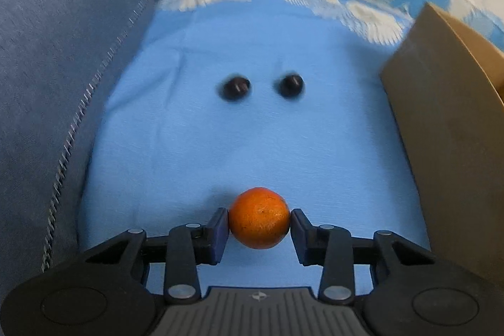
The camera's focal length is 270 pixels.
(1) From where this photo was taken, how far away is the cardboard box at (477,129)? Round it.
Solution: Approximately 18 centimeters.
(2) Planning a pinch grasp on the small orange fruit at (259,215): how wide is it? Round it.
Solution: About 3 centimeters.
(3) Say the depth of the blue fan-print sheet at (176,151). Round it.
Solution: That's 21 centimeters.
